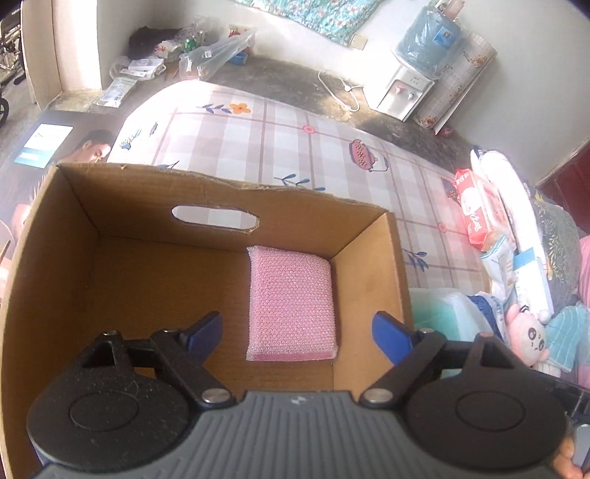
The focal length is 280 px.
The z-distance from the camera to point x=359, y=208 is 232 millimeters.
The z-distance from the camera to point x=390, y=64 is 1264 millimeters.
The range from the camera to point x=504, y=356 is 69 millimeters.
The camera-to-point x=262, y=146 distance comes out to 383 millimeters.
